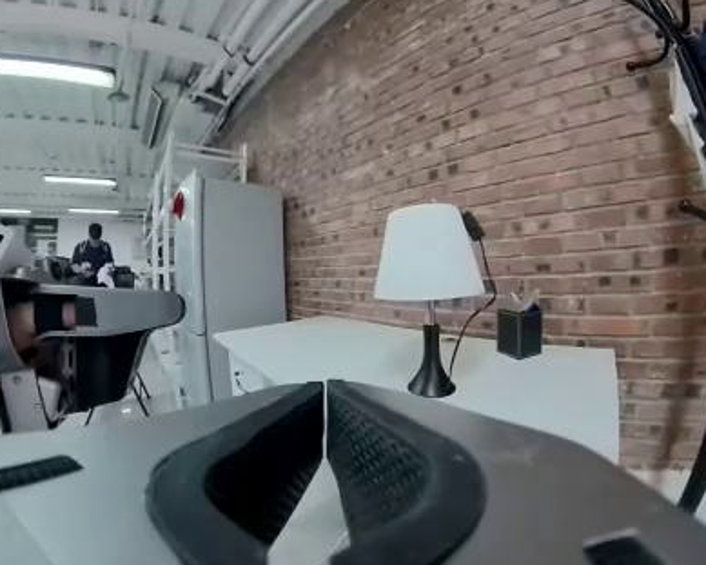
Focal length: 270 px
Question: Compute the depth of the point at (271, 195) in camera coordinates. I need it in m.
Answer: 1.53 m

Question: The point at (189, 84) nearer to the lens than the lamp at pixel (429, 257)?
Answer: no

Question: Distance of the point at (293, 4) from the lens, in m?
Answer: 1.07 m

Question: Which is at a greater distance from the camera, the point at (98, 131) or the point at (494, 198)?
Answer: the point at (98, 131)

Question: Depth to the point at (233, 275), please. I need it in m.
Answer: 1.38 m

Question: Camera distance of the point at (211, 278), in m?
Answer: 1.29 m

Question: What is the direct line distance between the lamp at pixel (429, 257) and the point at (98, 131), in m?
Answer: 4.45 m

